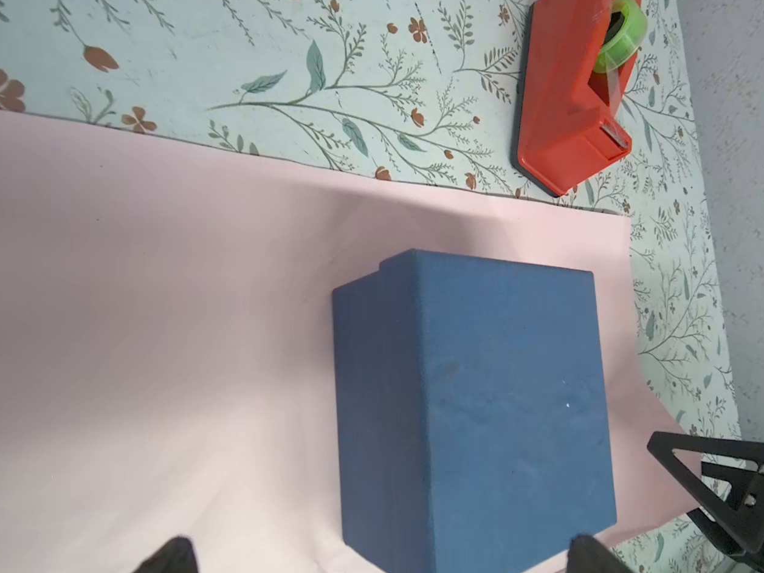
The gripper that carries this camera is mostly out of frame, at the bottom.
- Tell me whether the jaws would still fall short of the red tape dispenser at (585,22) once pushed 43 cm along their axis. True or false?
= False.
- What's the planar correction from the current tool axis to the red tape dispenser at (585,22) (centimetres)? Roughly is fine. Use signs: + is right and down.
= 15, -14
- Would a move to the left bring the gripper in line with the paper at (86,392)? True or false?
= True.
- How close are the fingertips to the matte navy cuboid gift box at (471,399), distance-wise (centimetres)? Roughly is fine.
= 9
